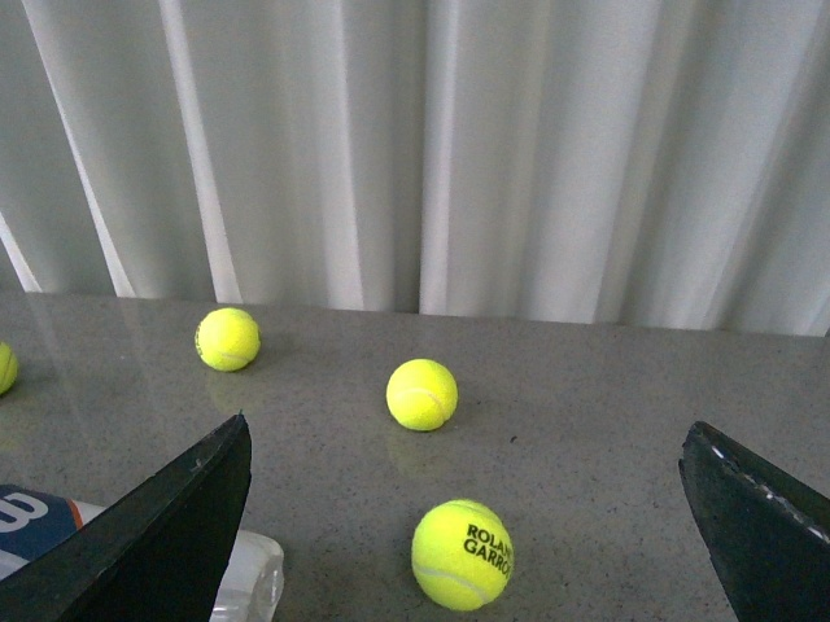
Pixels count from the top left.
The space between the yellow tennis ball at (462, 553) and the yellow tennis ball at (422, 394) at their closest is 12.4 cm.
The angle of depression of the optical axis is 30 degrees.
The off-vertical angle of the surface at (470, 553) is 58 degrees.
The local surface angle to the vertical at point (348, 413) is 90 degrees.
